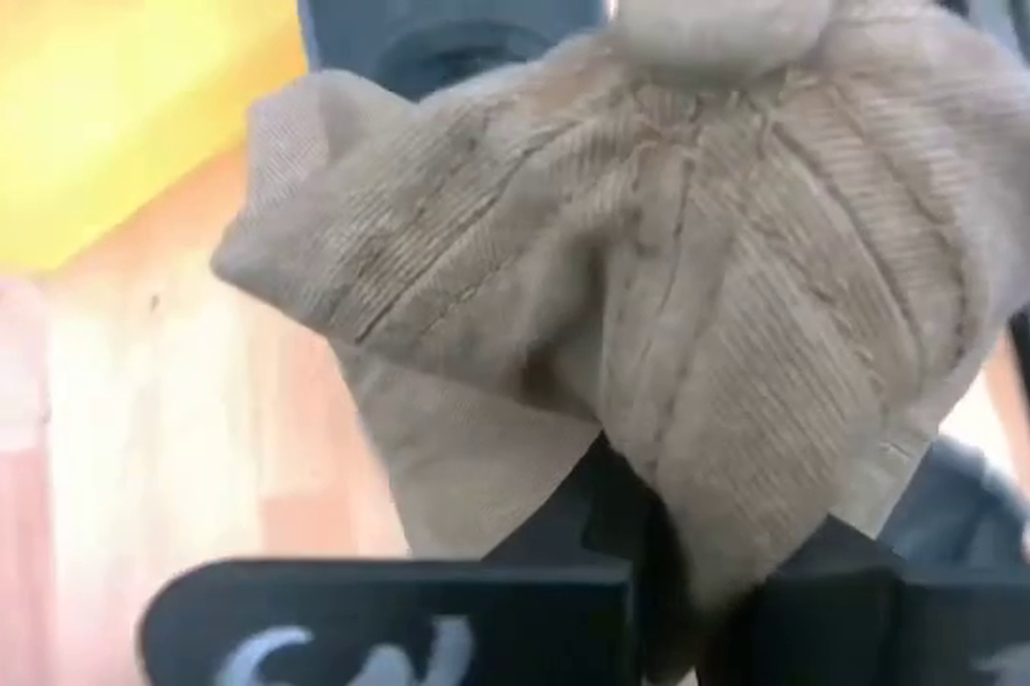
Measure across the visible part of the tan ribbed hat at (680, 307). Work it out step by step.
Actual size ≈ 10.0 cm
Edges: (277, 307), (1017, 307)
Apparent size = 1017 - 277 = 740 px
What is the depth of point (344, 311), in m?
0.085
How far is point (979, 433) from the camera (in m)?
0.448
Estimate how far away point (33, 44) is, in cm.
34.6
